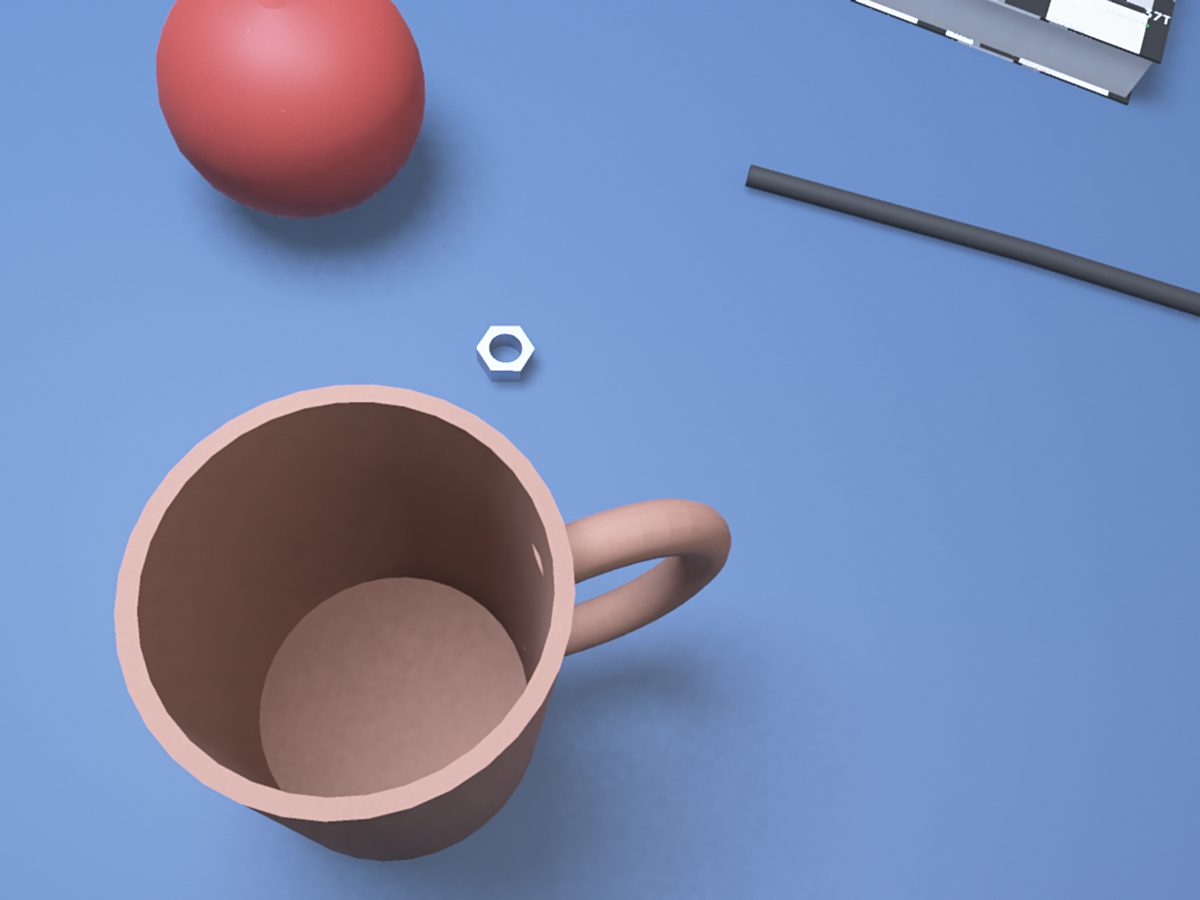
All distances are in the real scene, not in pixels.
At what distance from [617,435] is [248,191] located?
109 millimetres

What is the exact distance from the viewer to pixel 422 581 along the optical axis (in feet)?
0.82

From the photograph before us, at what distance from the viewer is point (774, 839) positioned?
240mm

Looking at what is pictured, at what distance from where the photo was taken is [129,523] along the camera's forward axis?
0.25m

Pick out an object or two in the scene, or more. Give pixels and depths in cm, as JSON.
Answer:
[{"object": "nut", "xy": [509, 340], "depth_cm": 28.1}]

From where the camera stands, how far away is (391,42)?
257 millimetres

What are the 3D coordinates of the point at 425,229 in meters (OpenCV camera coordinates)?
(-0.048, -0.061, 0.296)

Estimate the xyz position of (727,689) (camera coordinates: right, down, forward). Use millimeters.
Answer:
(30, 56, 253)

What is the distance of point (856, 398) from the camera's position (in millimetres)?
288

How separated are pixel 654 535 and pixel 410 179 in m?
0.17

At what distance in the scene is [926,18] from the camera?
0.34 meters

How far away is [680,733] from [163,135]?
0.21 metres

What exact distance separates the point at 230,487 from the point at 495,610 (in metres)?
0.09

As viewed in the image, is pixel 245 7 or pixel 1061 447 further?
pixel 1061 447

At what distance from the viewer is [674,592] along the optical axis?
0.22m

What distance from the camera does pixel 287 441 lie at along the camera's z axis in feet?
0.57

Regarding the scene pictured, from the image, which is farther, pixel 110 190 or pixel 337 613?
pixel 110 190
